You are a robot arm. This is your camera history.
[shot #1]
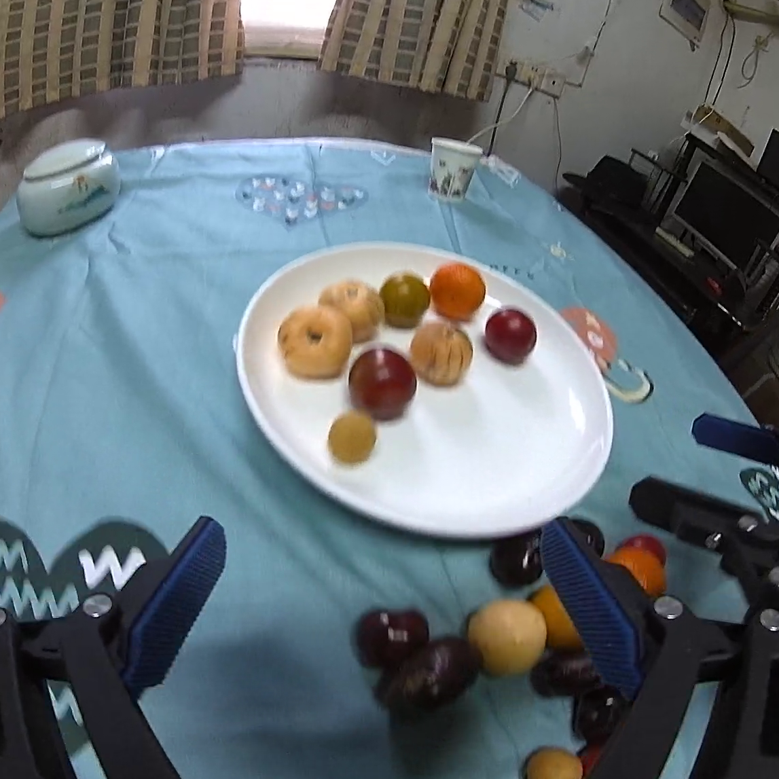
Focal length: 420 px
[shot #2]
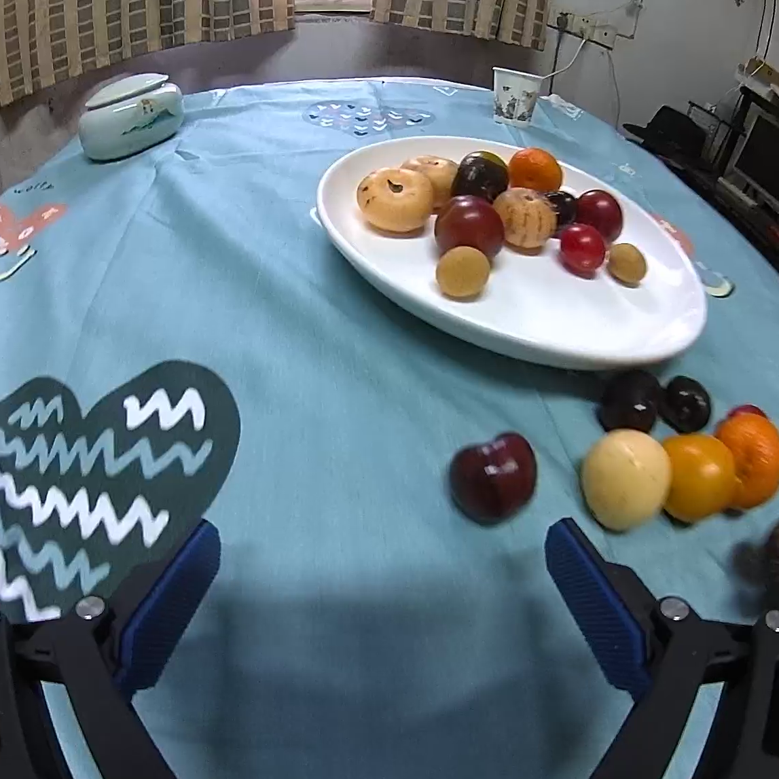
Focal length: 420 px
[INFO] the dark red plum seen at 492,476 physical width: 3.2 centimeters.
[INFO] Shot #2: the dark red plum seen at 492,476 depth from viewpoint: 13.3 centimeters.
